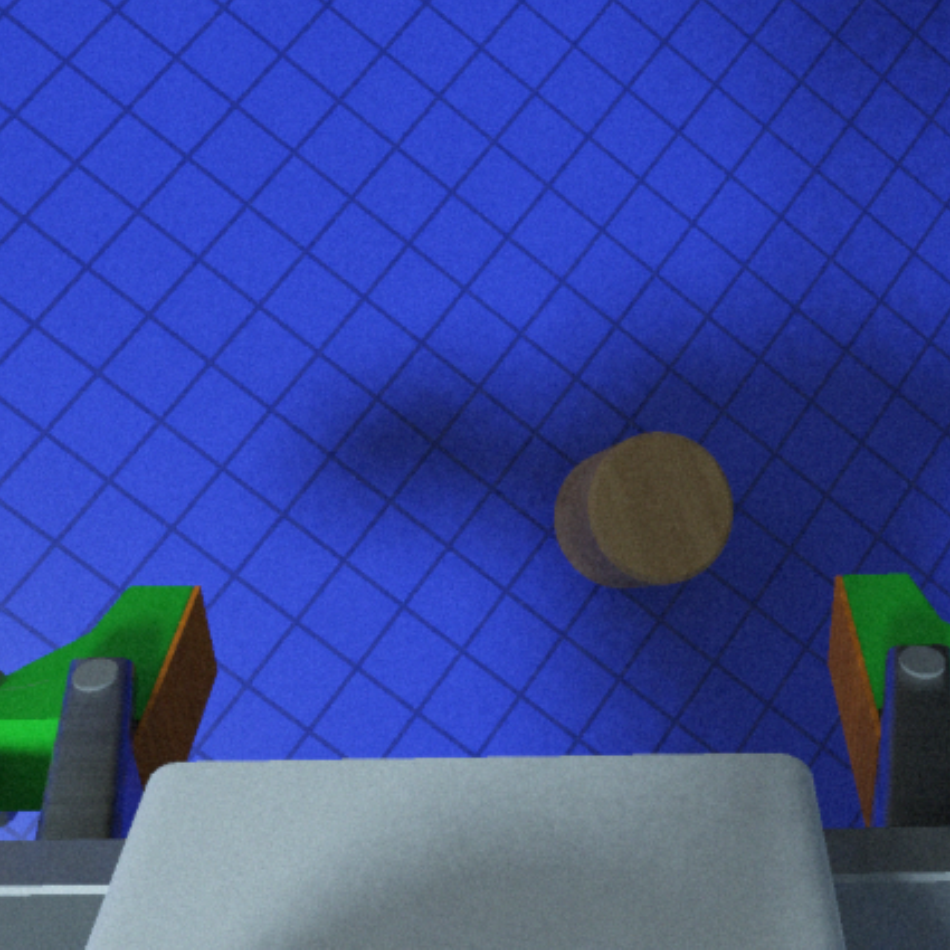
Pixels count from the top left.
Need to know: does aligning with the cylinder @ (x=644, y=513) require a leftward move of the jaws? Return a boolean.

False

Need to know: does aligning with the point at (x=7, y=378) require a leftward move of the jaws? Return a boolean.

True

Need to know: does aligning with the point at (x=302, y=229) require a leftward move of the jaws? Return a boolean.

True

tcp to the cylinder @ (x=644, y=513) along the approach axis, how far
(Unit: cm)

9.8 centimeters or so.

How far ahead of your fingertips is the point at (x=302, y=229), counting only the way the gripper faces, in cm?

Approximately 14.9 centimeters.

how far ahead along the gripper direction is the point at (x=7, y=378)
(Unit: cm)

Close to 11.5 centimeters.

